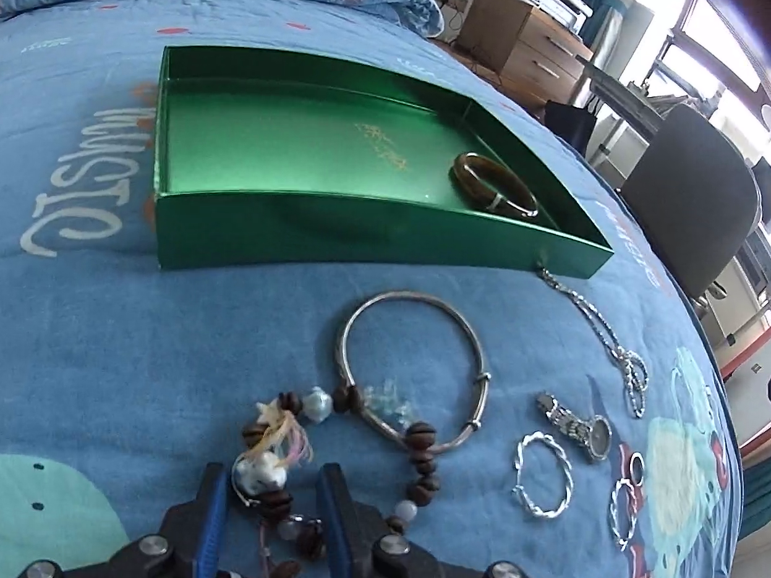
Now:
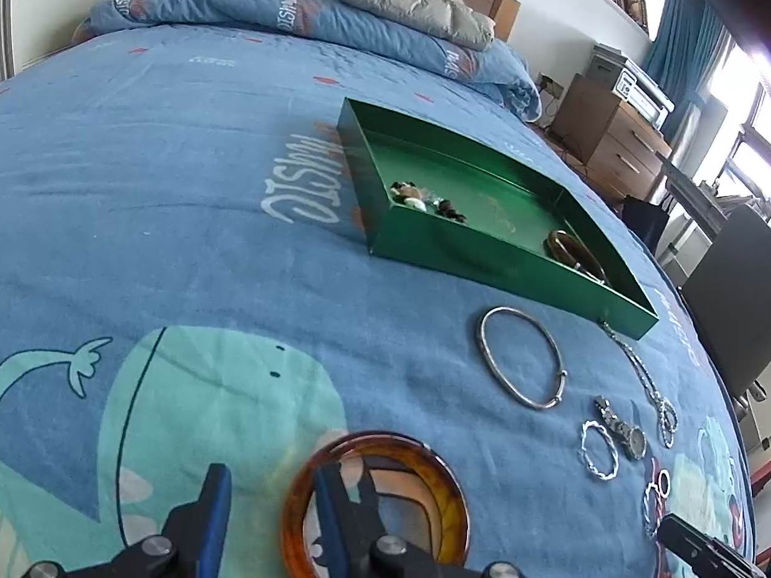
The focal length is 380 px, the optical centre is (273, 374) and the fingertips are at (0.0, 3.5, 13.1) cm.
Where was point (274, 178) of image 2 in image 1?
[49, 189]
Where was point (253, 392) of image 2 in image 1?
[17, 534]
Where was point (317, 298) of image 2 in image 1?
[79, 374]
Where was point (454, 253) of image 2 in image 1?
[302, 224]
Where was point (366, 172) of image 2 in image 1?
[154, 143]
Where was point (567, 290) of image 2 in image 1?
[485, 240]
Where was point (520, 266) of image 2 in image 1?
[410, 222]
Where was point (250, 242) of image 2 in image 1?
[3, 306]
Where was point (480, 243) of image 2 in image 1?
[337, 206]
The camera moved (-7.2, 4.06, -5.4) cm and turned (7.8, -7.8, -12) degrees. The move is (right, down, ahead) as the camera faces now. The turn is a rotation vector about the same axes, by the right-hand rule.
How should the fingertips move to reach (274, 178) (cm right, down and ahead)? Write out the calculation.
Same point in image 1: (49, 189)
Lens distortion: too large to triangulate
Depth by eye ≈ 23.3 cm
Right of the camera ≈ 0.1 cm
Down from the camera ≈ -13.2 cm
From the fingertips = (right, down, depth) - fingertips = (0.1, -13.2, 23.3) - (0.0, 3.5, 13.1) = (0.1, -16.7, 10.2) cm
Between the fingers? no
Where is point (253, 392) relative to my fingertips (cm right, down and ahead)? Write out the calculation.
Same point in image 1: (17, 534)
Lens distortion: too large to triangulate
Depth by eye ≈ 15.1 cm
Right of the camera = (x - centre x) × depth / focal length = (253 - 273) × 15.1 / 380 = -0.8 cm
Down from the camera = (y - centre y) × depth / focal length = (392 - 374) × 15.1 / 380 = 0.7 cm
From the fingertips = (right, down, depth) - fingertips = (-0.8, 0.7, 15.1) - (0.0, 3.5, 13.1) = (-0.8, -2.8, 2.0) cm
Between the fingers? no
